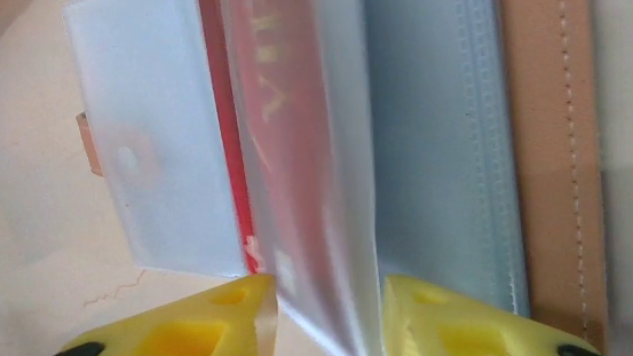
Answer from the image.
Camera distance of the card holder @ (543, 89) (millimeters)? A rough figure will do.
83 mm.
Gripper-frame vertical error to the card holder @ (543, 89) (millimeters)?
Up 43 mm.
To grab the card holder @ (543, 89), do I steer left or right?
Right.
